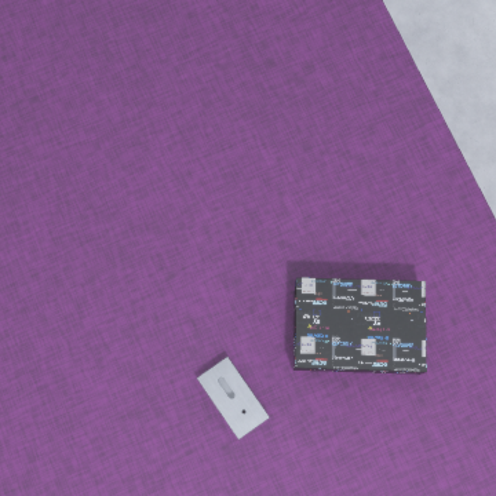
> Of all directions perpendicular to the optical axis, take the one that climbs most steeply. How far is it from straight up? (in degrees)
~78°.
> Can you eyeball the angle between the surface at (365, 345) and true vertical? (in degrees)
~90°.
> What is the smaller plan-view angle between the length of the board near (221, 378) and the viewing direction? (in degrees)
~32°.
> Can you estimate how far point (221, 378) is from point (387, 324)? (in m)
~0.198 m.
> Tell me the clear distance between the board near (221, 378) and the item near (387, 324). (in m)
~0.053 m.
